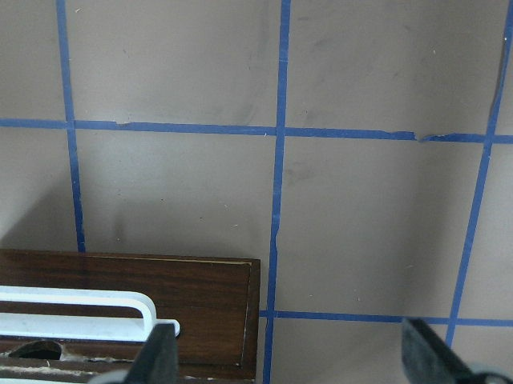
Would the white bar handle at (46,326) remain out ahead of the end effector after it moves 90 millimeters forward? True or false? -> True.
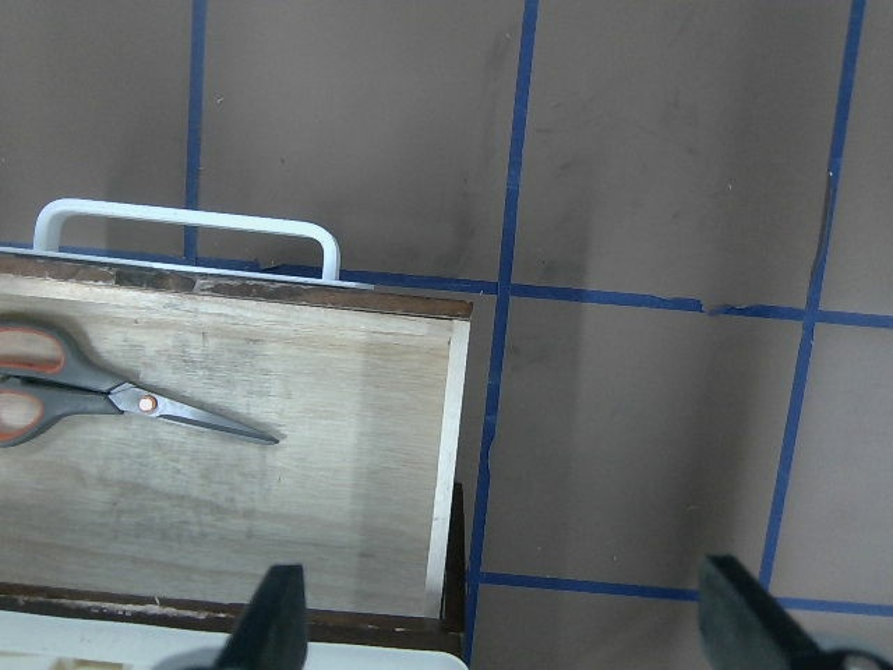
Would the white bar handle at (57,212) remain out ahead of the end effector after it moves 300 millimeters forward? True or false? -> False.
